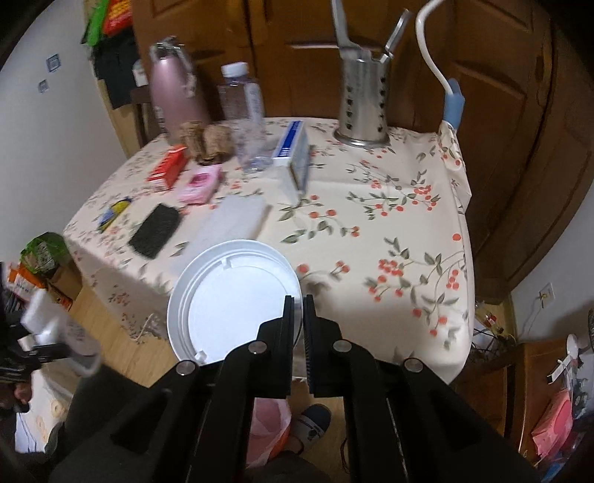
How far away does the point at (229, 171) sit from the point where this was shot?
about 37.1 centimeters
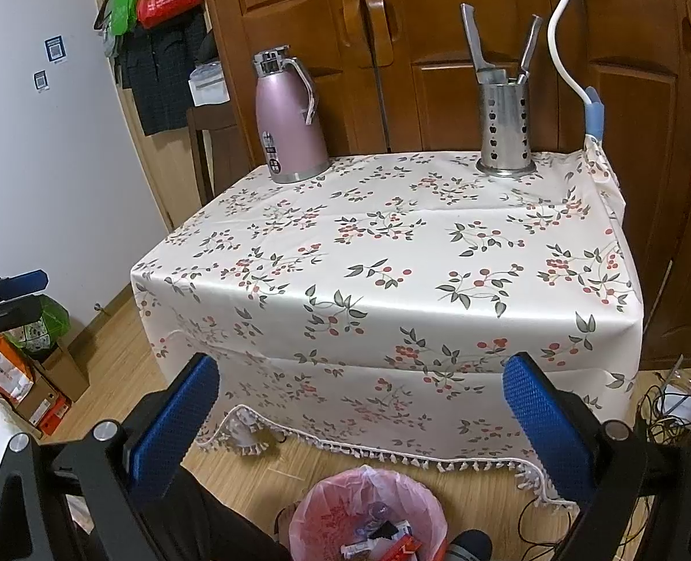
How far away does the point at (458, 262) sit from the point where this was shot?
about 41.1 centimeters
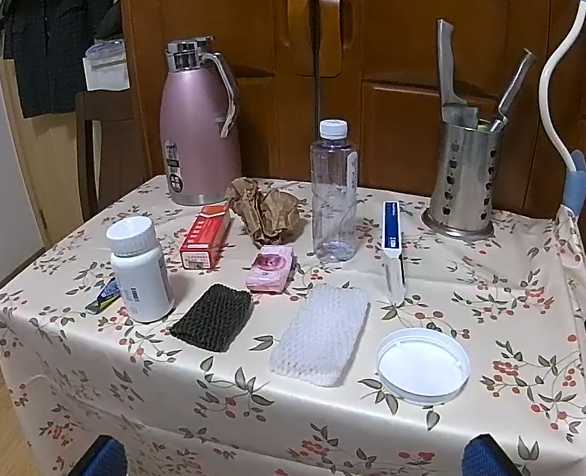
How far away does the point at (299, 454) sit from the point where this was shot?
about 38.9 centimeters
